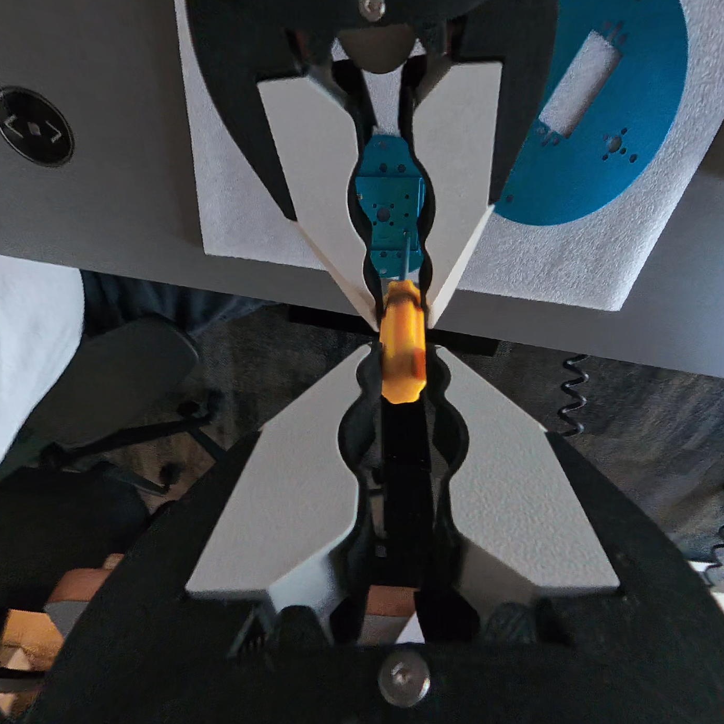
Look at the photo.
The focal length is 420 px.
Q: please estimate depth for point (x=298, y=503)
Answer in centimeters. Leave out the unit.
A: 7.8
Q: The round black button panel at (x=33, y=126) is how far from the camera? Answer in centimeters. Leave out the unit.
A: 24.4
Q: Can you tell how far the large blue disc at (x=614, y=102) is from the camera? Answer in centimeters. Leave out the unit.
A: 21.3
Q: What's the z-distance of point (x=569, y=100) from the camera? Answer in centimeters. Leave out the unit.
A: 21.6
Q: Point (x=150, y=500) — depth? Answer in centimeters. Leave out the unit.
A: 158.5
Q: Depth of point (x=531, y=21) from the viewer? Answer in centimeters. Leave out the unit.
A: 10.7
